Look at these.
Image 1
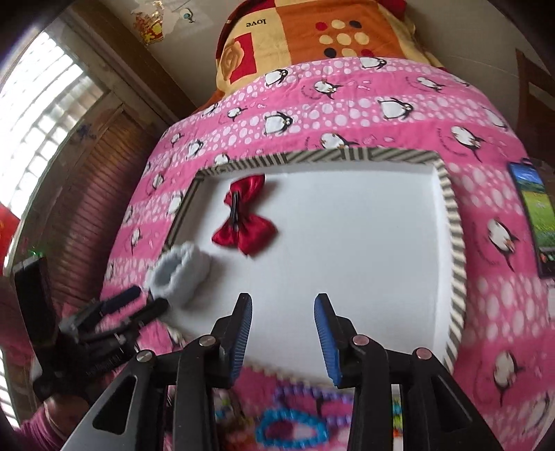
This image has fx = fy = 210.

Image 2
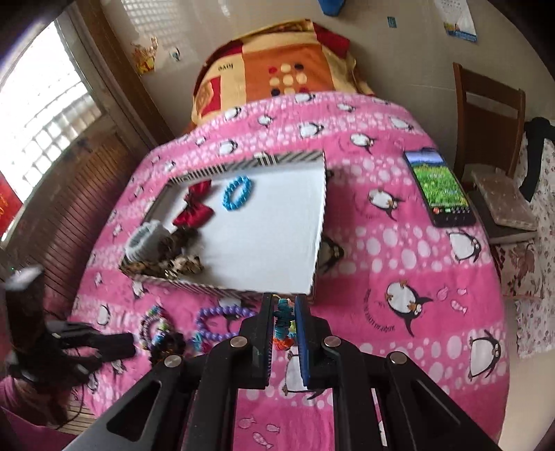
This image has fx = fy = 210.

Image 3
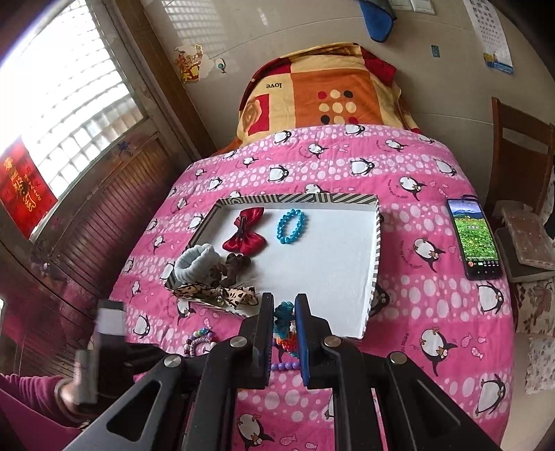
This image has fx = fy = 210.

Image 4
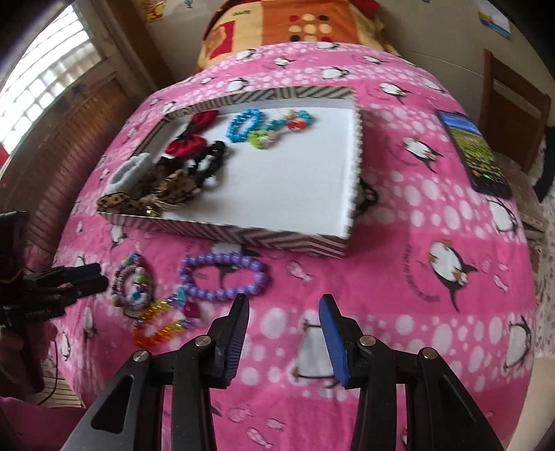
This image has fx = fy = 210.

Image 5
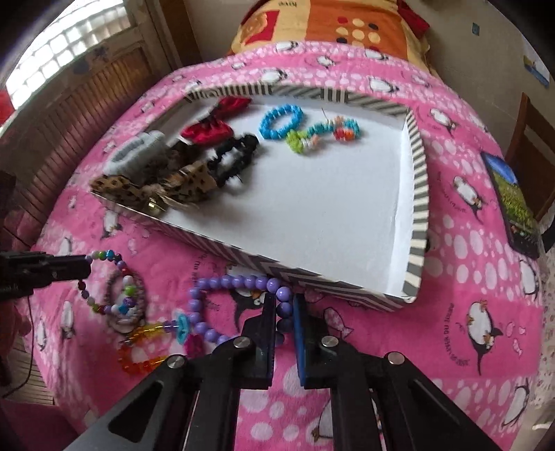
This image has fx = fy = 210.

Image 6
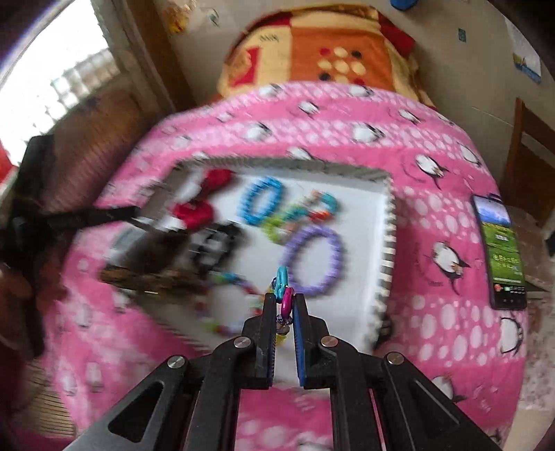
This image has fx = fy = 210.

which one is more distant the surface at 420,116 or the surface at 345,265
surface at 420,116
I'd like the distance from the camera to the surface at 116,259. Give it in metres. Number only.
0.209
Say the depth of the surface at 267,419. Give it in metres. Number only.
0.140
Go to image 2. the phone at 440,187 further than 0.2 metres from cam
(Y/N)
Y
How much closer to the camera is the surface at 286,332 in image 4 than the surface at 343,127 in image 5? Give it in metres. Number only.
0.066
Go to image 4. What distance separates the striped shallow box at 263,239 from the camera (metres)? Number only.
0.158
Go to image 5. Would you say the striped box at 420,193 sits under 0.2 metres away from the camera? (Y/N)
Y
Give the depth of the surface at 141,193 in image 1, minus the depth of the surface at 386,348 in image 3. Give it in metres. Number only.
0.221
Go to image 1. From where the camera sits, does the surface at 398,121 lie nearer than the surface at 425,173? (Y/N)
N
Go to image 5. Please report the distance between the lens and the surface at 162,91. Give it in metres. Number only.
0.364
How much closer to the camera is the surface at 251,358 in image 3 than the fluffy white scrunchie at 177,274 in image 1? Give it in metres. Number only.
0.147
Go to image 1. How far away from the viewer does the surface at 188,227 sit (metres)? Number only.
0.296
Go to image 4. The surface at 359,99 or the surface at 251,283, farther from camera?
surface at 359,99
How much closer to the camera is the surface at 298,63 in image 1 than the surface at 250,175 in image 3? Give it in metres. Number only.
0.197
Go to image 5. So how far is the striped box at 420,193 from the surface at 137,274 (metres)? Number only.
0.243
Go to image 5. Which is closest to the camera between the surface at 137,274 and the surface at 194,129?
surface at 137,274
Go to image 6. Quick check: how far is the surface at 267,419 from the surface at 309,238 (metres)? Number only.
0.184
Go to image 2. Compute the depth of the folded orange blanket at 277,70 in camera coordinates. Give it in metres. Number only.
0.470
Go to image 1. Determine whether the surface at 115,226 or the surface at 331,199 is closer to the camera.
surface at 331,199
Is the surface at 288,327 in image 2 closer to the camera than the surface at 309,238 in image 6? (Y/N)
Y
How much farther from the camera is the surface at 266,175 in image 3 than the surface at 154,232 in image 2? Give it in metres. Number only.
0.192
